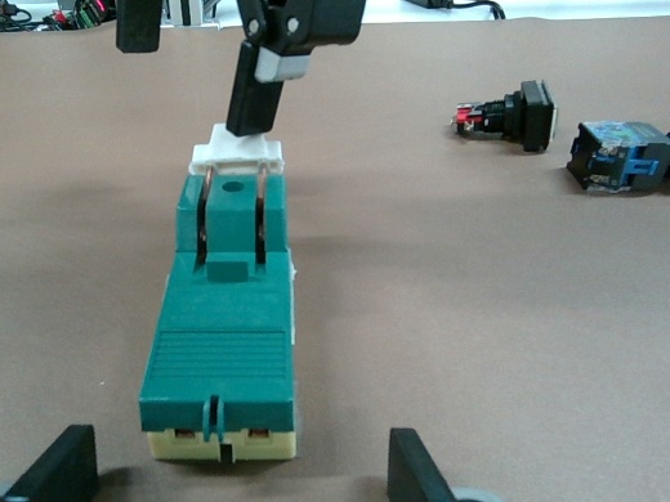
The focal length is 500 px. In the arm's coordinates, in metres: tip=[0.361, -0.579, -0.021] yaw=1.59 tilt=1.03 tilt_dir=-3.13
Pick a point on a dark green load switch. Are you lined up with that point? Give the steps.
Dark green load switch: at (223, 328)
Spot straight below the gripper: (240, 458)
Offset right in the picture ≈ -0.005 m
Offset up in the picture ≈ 0.020 m
Picture right, in the arm's axes = (cos(yaw), sin(yaw)) = (cos(1.59), sin(1.59)) = (-0.019, 1.000)
Picture up, in the arm's axes = (-sin(yaw), cos(yaw)) = (-1.000, -0.019)
Move = offset right × picture right + offset up × picture up = -0.005 × (-0.019, 1.000) + 0.020 × (-1.000, -0.019) = (-0.020, -0.005) m
New position = tip + move = (0.361, -0.579) + (-0.020, -0.005) = (0.341, -0.584) m
Distance to move = √((-0.020)² + (-0.005)²) = 0.021 m
Lined up (within 0.02 m)? 0.021 ≥ 0.02, so no
